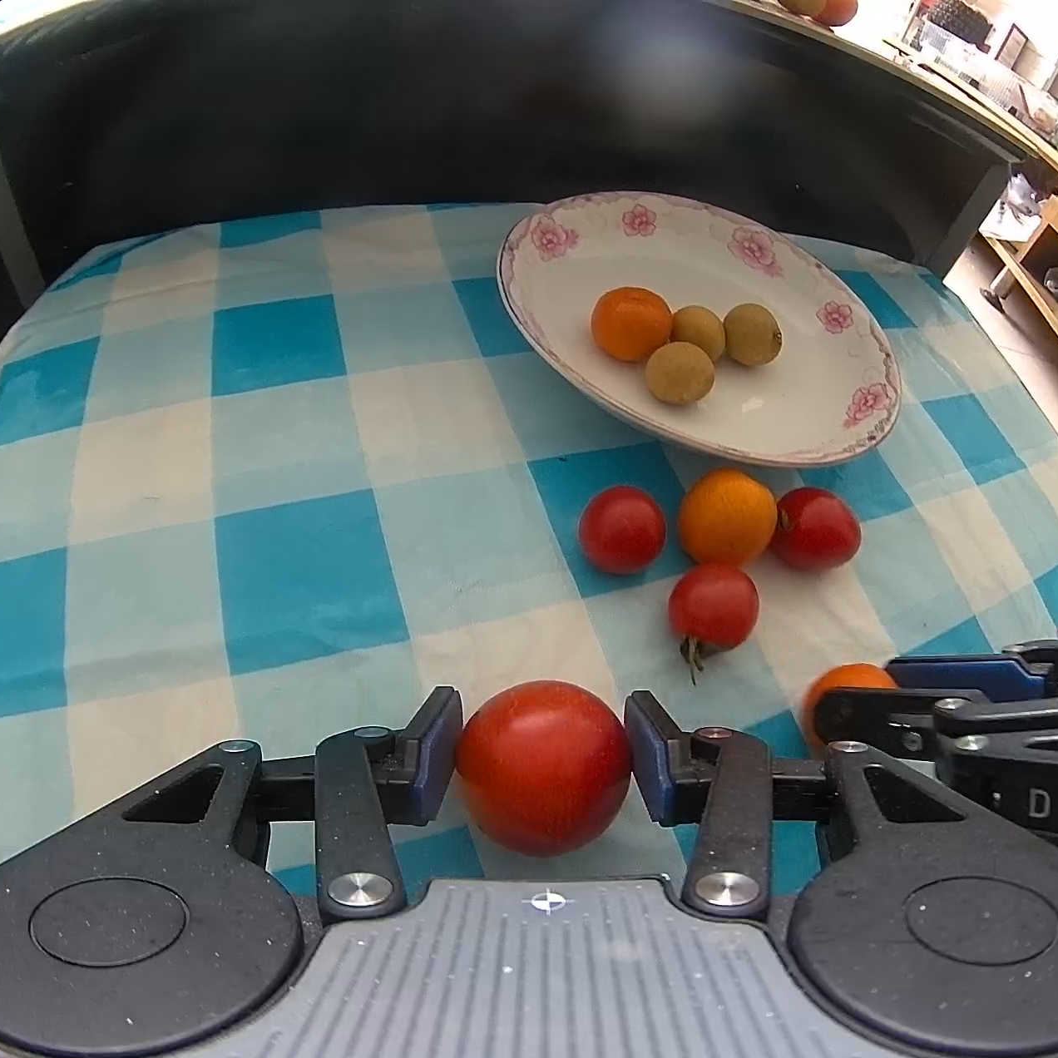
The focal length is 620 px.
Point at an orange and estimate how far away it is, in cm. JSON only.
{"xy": [630, 320], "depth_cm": 22.9}
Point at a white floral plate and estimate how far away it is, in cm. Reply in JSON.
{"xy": [828, 399], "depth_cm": 25.2}
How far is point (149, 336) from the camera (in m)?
0.216
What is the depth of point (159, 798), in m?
0.076
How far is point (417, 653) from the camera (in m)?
0.178
